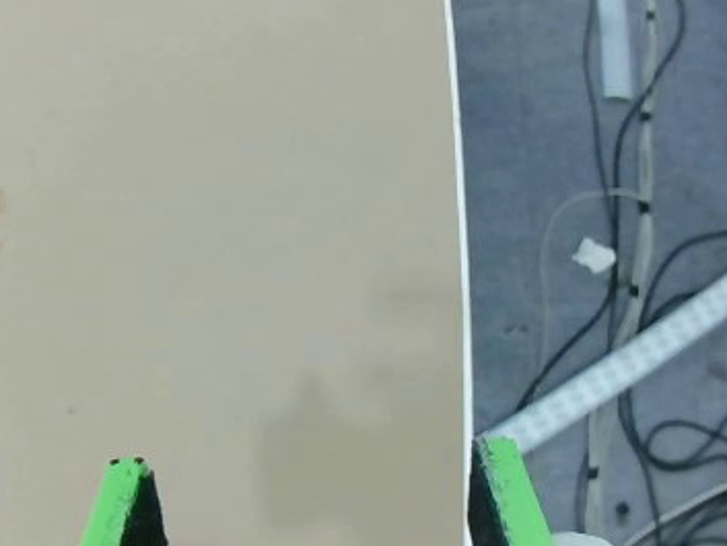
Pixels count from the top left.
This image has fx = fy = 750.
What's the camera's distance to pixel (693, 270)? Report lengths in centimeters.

about 123.6 cm

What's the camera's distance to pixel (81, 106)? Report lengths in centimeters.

about 34.2 cm

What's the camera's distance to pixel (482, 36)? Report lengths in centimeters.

about 125.0 cm

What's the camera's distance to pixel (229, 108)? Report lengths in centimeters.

about 34.4 cm

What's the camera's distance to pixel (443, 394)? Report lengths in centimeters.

about 34.1 cm

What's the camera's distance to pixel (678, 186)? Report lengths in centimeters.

about 124.5 cm

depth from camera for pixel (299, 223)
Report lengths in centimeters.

about 34.2 cm

